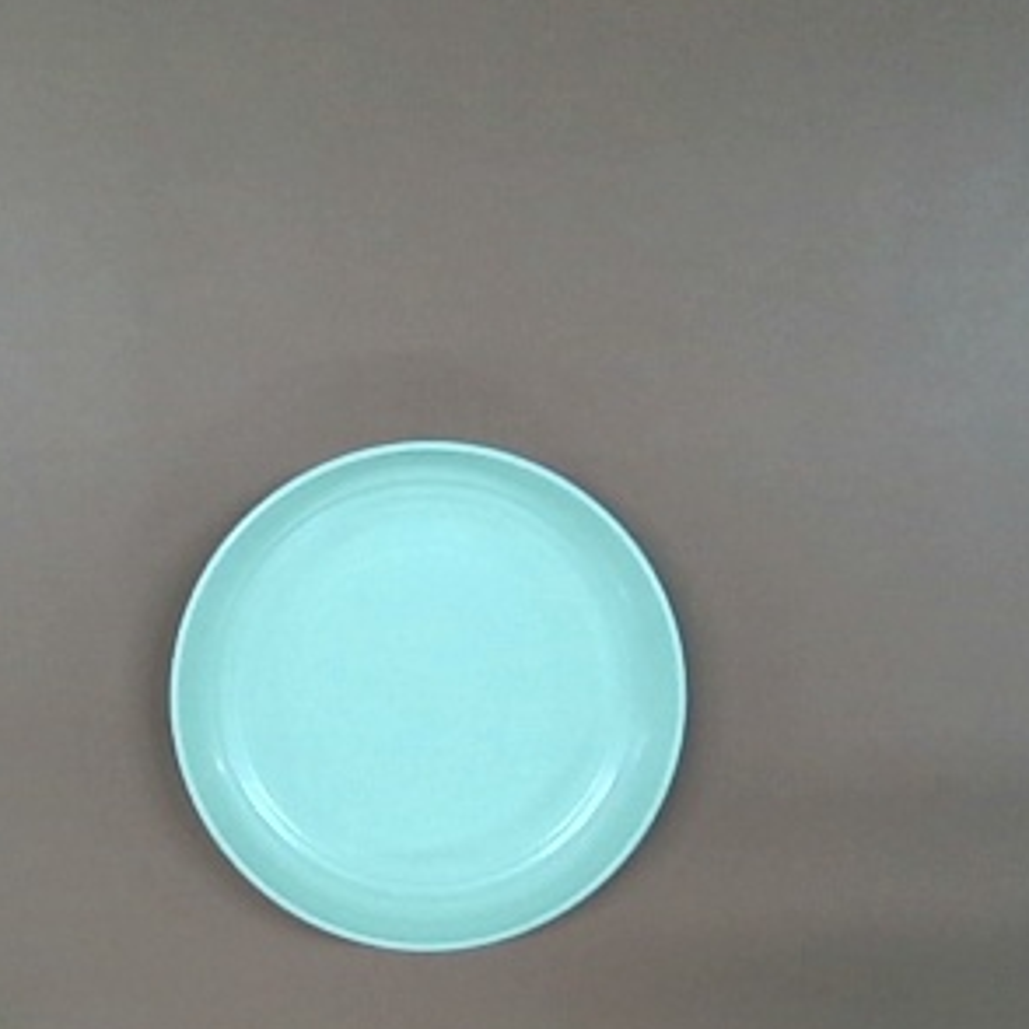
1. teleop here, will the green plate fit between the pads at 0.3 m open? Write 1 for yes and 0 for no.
1
